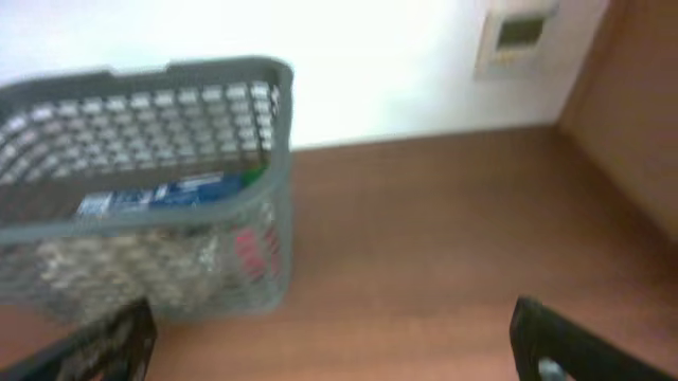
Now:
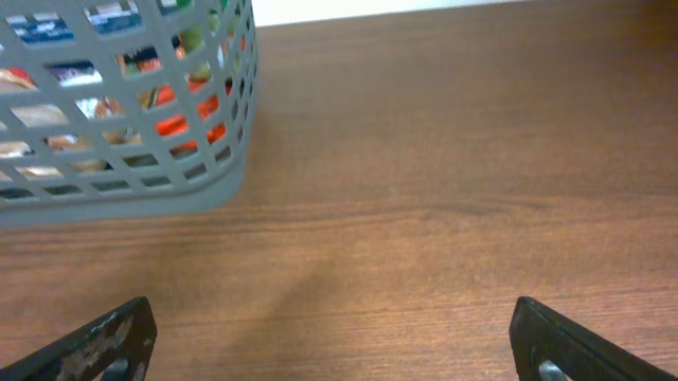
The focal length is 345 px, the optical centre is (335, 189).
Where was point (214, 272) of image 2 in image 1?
[275, 355]
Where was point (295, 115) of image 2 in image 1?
[312, 239]
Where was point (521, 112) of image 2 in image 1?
[454, 239]
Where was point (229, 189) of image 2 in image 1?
[278, 301]
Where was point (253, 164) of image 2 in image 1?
[289, 279]
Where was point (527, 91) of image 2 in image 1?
[459, 220]
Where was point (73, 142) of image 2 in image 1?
[205, 293]
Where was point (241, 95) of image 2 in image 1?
[285, 249]
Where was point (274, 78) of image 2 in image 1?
[295, 205]
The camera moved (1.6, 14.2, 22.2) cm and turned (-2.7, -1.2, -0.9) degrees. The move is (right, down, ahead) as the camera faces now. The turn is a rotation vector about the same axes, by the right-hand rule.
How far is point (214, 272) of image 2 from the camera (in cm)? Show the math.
Same point in image 1: (275, 355)
Lens distortion: small
With the camera's turn undone = (275, 355) rotated by (2.7, 1.2, 0.9) degrees = (281, 334)
Parallax in x = 281 - 214 = 67 px
Pixels from centre = 281 - 335 = -54 px
Depth = (focal length · move right - pixels from centre · move ahead) / parallax = (345 · 1.6 - (-54) · 22.2) / 67 = (552 - (-1198.8)) / 67 = 1750.8 / 67 = 26.1 cm
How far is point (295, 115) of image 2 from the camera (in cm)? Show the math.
Same point in image 1: (312, 239)
Lens distortion: small
With the camera's turn undone = (312, 239) rotated by (2.7, 1.2, 0.9) degrees = (319, 222)
Parallax in y = 222 - 115 = 107 px
Pixels from centre = 222 - 189 = 33 px
Depth = (focal length · move down - pixels from centre · move ahead) / parallax = (345 · 14.2 - 33 · 22.2) / 107 = (4899 - 732.6) / 107 = 4166.4 / 107 = 38.9 cm
